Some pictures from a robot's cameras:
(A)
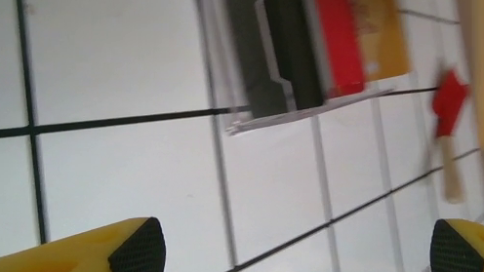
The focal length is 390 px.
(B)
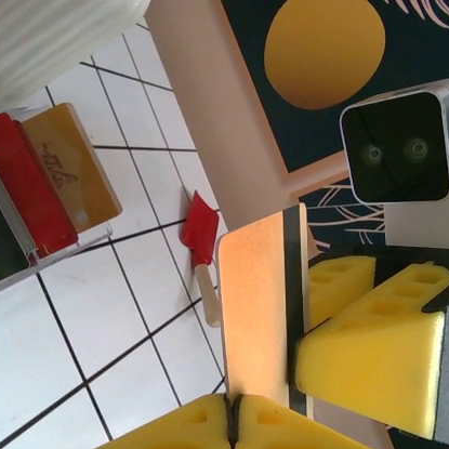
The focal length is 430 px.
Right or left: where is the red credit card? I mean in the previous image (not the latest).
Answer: right
